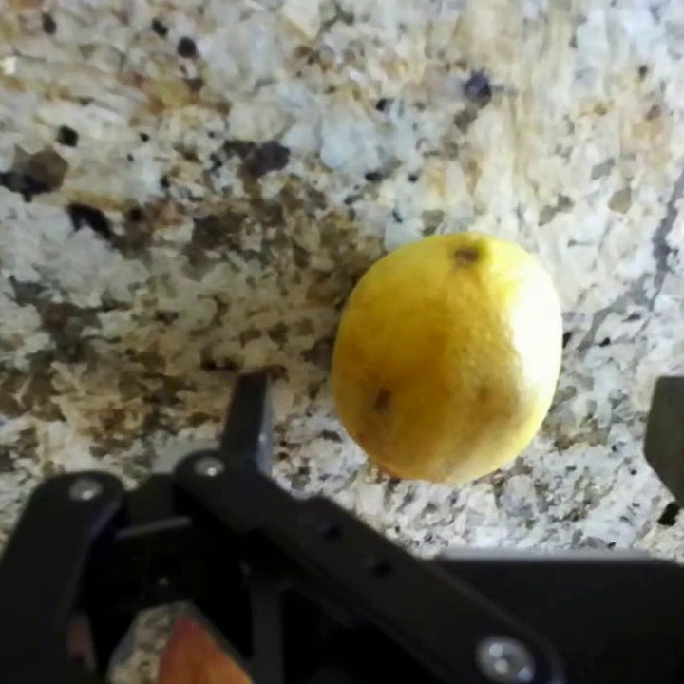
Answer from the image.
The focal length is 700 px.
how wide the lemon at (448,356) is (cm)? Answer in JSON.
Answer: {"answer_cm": 5.7}
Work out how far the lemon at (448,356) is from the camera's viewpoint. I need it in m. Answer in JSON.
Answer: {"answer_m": 0.162}
